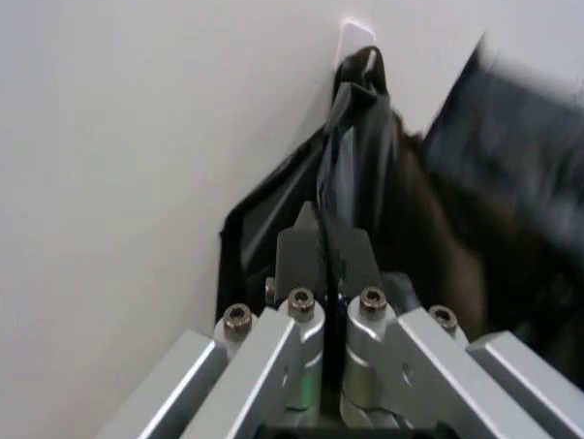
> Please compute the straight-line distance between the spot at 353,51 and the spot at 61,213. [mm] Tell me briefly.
From the spot at 353,51 to the spot at 61,213 it is 346mm.
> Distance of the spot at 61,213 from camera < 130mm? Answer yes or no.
No.
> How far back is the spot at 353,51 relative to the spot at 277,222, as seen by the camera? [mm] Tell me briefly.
The spot at 353,51 sits deeper in the scene than the spot at 277,222, by 61mm.
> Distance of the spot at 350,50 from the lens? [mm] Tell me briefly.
The camera sees the spot at 350,50 at a depth of 386mm.
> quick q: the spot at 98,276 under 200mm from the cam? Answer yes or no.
No.
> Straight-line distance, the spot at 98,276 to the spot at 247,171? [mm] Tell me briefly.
The spot at 98,276 and the spot at 247,171 are 176mm apart.
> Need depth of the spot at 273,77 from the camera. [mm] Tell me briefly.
The z-distance from the camera to the spot at 273,77 is 353mm.
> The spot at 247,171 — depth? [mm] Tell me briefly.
From where the picture was taken, the spot at 247,171 is about 361mm away.
